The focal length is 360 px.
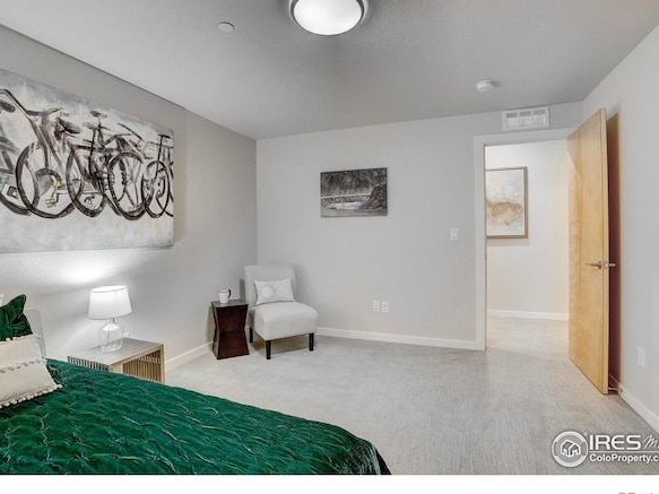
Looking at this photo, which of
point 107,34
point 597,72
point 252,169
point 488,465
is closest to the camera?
point 488,465

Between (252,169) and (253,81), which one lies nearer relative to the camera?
(253,81)

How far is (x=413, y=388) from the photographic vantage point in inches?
107

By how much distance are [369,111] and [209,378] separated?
2.85 meters

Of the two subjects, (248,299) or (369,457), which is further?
(248,299)

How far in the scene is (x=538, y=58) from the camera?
2459mm

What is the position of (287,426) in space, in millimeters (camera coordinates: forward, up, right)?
(1298, -654, -153)

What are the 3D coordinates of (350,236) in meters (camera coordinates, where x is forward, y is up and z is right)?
(4.16, 0.12, 0.25)

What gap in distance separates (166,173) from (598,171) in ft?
11.3

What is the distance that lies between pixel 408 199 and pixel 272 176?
1.72 m

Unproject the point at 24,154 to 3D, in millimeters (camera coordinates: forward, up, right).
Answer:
(2112, 547, -1805)

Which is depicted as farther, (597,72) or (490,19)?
(597,72)

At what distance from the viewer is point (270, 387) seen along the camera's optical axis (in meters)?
2.76

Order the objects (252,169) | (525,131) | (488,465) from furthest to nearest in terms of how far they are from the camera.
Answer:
(252,169), (525,131), (488,465)

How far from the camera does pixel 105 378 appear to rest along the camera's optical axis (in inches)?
67.6

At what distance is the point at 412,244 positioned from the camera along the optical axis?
3.90 metres

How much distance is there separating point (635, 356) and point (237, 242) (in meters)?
3.67

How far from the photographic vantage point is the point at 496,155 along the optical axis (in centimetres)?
517

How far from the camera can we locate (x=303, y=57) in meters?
2.42

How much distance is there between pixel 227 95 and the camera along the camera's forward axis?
3.07m

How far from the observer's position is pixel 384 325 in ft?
13.2

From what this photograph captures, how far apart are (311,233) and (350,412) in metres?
2.37

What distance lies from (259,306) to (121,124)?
206cm
